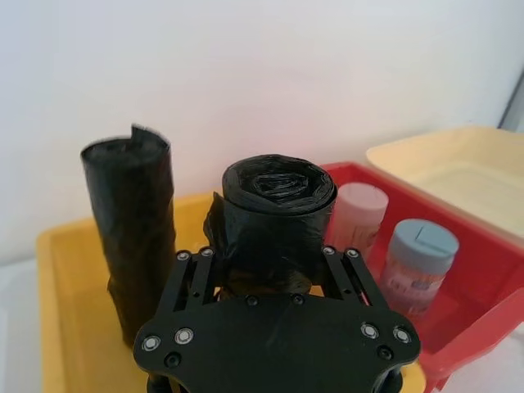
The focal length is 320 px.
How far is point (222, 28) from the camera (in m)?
0.34
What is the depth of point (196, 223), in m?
0.33
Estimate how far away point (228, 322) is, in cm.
10.4
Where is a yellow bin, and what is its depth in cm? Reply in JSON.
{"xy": [86, 356], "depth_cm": 24.3}
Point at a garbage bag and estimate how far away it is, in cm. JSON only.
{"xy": [128, 169], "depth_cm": 16.8}
